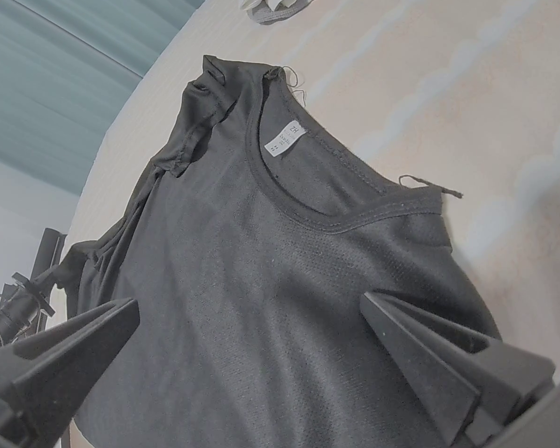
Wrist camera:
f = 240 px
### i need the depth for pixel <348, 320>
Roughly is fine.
about 4 in

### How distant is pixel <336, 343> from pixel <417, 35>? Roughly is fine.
about 8 in

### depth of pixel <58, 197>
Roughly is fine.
about 75 in

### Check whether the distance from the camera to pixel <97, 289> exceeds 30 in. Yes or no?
no

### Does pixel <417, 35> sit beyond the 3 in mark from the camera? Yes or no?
yes

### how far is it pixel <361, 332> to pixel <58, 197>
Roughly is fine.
about 116 in

